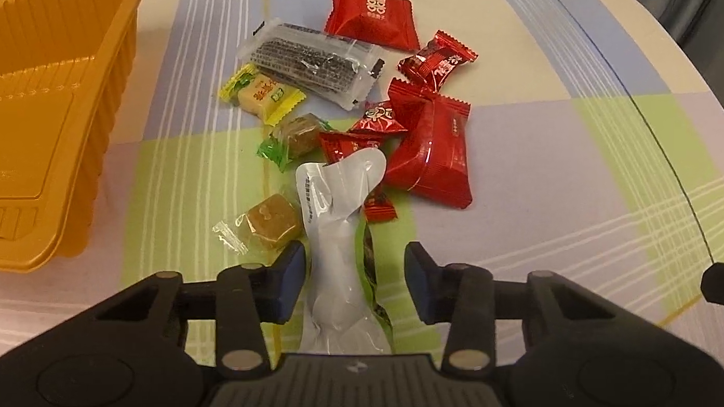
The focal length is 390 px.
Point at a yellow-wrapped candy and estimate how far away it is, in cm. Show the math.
Location: (262, 94)
Endpoints: (251, 113), (271, 78)
Span in pixels = sqrt((271 - 251)^2 + (113 - 78)^2) = 40 px
Real span ≈ 2.4 cm
Depth = focal length * real span / span in pixels = 390 * 2.4 / 40 = 23.4 cm
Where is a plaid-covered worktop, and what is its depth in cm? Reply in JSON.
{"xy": [547, 60], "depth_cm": 27.9}
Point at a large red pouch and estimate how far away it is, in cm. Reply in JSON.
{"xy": [433, 150], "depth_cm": 18.0}
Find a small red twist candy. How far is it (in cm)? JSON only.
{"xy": [439, 60], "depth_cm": 24.2}
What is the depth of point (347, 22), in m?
0.248
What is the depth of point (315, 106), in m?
0.229
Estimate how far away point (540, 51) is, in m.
0.284
